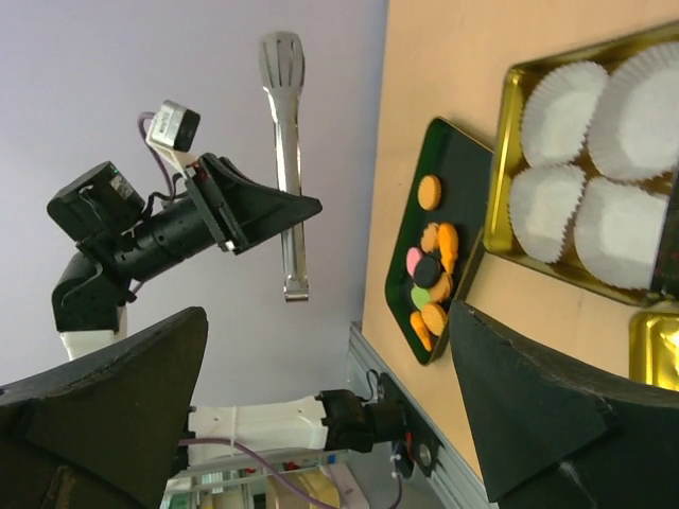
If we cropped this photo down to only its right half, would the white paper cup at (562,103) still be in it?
yes

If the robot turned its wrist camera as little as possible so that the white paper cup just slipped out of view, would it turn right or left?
left

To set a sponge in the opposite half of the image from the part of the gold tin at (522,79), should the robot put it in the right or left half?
left

